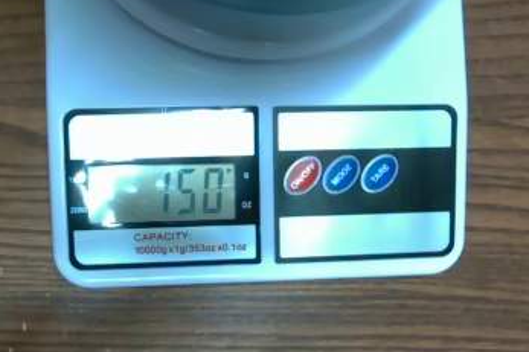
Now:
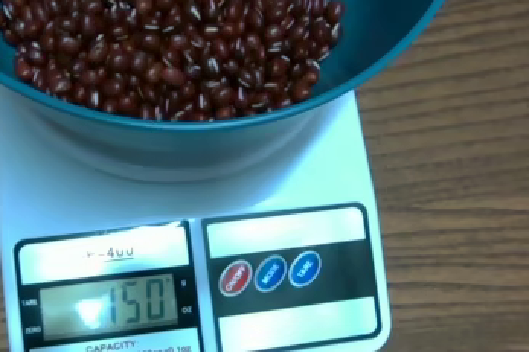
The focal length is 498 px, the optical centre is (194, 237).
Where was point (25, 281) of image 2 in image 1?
[73, 156]
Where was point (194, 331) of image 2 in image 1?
[252, 228]
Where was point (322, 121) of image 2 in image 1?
[419, 8]
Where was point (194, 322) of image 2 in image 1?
[253, 219]
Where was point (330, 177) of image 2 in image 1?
[421, 73]
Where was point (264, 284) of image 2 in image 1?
[333, 185]
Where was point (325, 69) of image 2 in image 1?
out of view
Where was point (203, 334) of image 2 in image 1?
[261, 233]
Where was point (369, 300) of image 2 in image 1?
[444, 216]
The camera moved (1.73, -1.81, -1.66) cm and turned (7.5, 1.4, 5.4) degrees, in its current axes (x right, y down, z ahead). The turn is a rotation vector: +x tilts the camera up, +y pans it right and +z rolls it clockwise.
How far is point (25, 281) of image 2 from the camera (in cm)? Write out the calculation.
Same point in image 1: (73, 156)
Lens distortion: small
Without the rotation = (73, 156) rotated by (-7.5, -1.4, -5.4) degrees = (57, 234)
Disparity in y = 234 − 281 = -47 px
Pixels from centre = 234 − 237 = -3 px
Depth = (focal length × move down − pixels from centre × move ahead) / disparity = (498 × (-1.81) − (-3) × (-1.66)) / (-47) = (-901.38 − 4.98) / (-47) = -906.36 / (-47) = 19.3 cm
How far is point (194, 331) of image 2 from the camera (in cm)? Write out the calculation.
Same point in image 1: (252, 228)
Lens distortion: small
Without the rotation = (252, 228) rotated by (-7.5, -1.4, -5.4) degrees = (242, 288)
Disparity in x = 242 − 194 = 48 px
Pixels from centre = 242 − 194 = 48 px
Depth = (focal length × move right − pixels from centre × move ahead) / disparity = (498 × 1.73 − 48 × (-1.66)) / 48 = (861.54 − (-79.68)) / 48 = 941.22 / 48 = 19.6 cm
